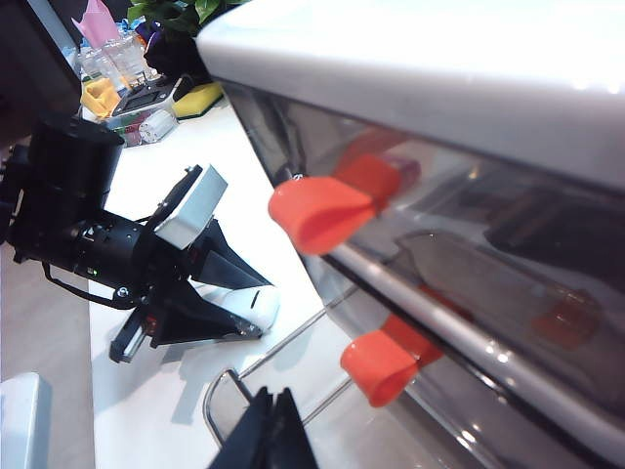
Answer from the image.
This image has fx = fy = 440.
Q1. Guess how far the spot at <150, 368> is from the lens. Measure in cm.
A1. 39.0 centimetres

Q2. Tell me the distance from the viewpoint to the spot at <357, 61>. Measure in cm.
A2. 6.3 centimetres

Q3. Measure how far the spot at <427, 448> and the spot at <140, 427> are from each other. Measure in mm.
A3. 219 millimetres

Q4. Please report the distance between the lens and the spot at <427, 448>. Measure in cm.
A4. 26.1 centimetres

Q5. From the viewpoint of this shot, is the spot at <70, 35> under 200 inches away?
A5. yes

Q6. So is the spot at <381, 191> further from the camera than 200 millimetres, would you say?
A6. no

